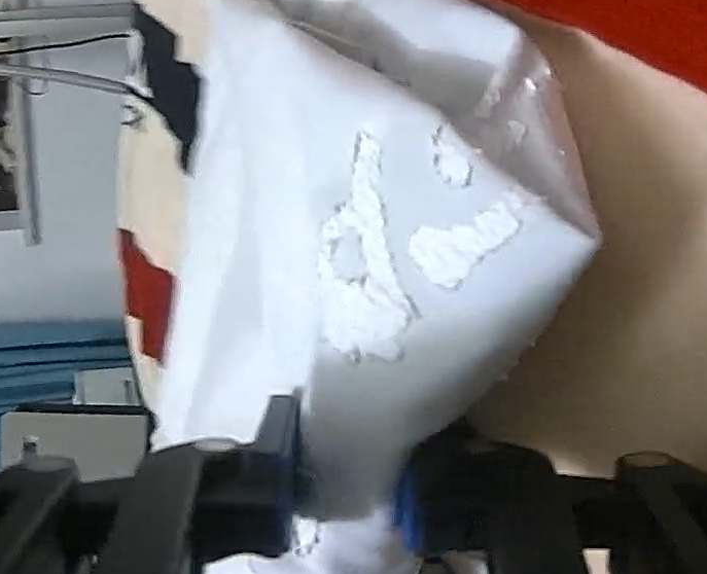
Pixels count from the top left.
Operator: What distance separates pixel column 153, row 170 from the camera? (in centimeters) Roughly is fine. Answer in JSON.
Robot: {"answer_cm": 61}
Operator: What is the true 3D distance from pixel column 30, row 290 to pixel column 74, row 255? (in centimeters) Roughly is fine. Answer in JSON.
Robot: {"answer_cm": 17}
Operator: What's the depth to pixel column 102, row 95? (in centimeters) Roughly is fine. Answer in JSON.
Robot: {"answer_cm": 174}
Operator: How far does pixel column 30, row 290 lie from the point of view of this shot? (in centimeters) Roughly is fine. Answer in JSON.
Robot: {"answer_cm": 201}
